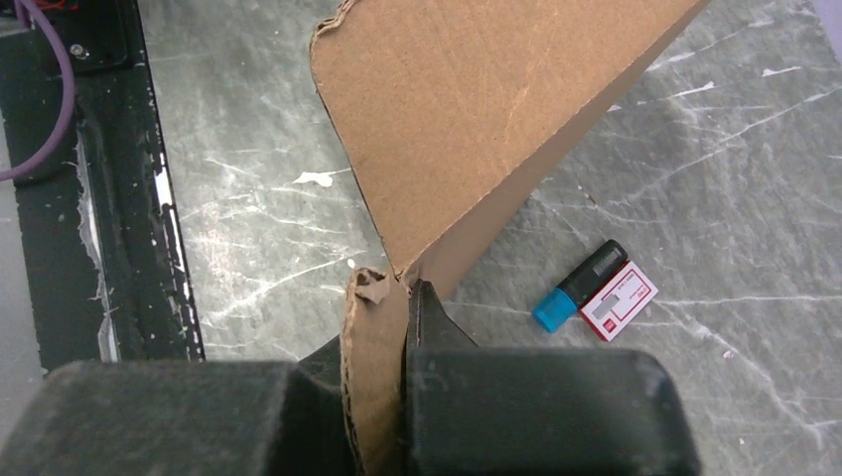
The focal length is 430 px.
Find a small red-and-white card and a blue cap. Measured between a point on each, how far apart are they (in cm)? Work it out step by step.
Small red-and-white card: at (624, 297), depth ≈ 38.4 cm
Blue cap: at (556, 307), depth ≈ 37.7 cm
Offset in the image plane ≈ 6.3 cm
Depth offset = 38.4 − 37.7 = 0.7 cm
Distance = √(offset in the image plane² + depth offset²) = √(6.3² + 0.7²) = 6.3 cm
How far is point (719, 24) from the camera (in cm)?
46.6
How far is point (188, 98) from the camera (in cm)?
39.0
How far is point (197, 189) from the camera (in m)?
0.376
